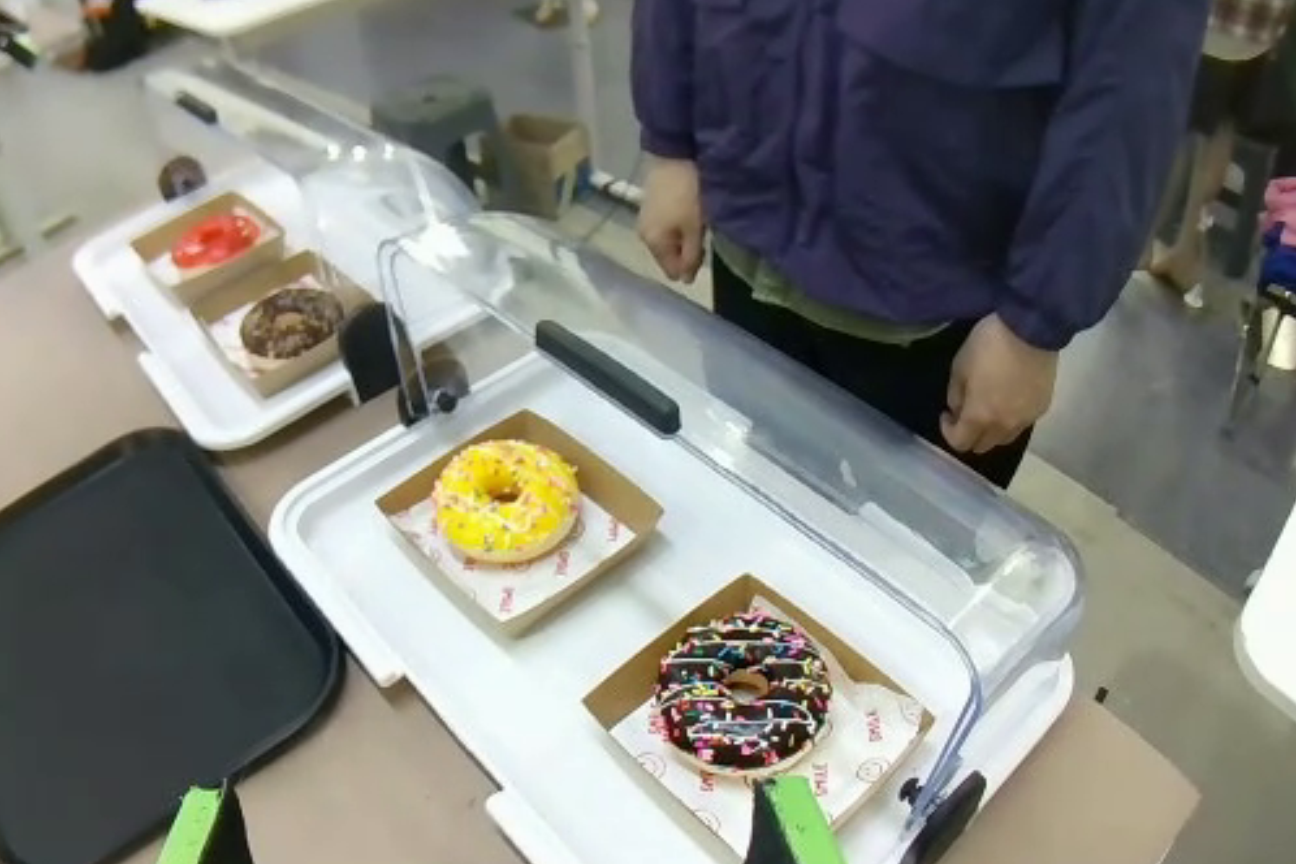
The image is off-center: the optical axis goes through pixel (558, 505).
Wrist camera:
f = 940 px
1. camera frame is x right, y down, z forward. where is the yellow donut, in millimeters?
(-32, -5, 610)
